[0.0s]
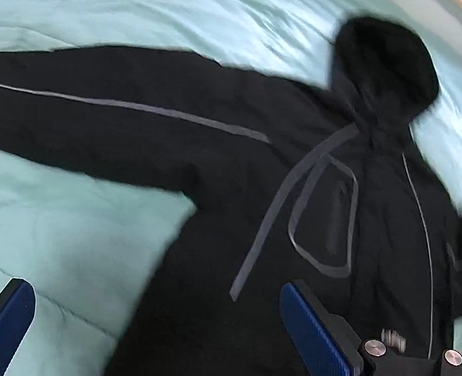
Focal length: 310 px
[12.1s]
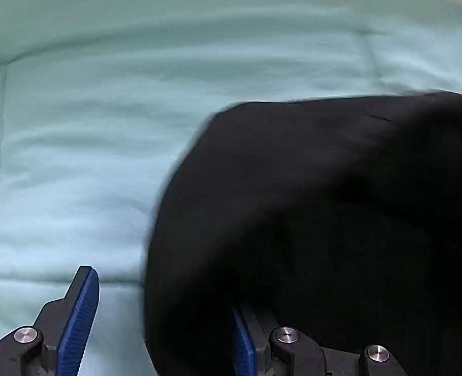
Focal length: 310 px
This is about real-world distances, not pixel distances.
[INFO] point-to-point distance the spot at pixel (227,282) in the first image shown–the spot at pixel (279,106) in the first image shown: 11 inches
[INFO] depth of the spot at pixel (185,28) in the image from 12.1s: 12 inches
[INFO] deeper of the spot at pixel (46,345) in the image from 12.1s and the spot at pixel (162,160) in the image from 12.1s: The spot at pixel (162,160) in the image from 12.1s
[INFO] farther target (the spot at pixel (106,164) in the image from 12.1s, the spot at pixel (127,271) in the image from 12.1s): The spot at pixel (106,164) in the image from 12.1s
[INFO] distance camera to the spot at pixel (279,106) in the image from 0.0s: 19 inches
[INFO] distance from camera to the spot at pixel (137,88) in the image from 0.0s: 16 inches
